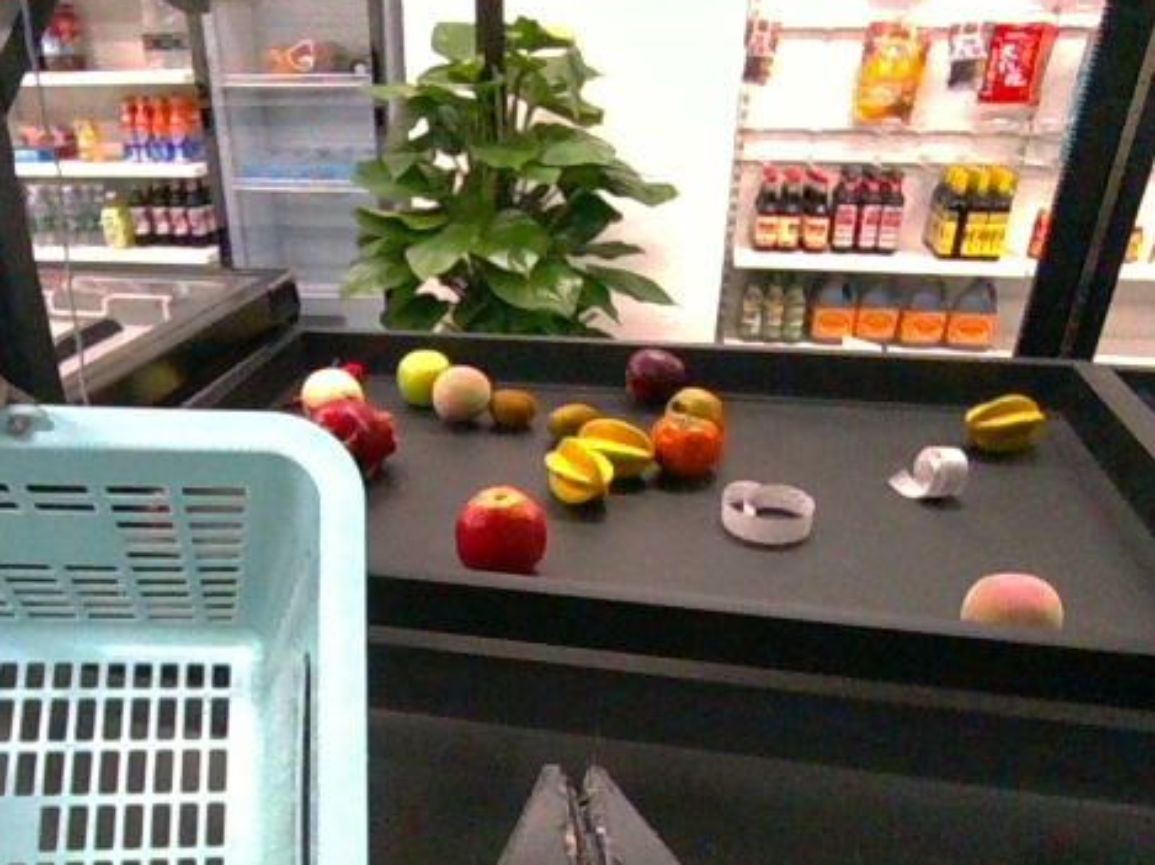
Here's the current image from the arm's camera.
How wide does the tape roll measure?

It measures about 10.3 cm.

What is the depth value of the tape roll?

Depth: 113.9 cm.

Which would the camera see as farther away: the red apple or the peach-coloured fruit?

It's the red apple.

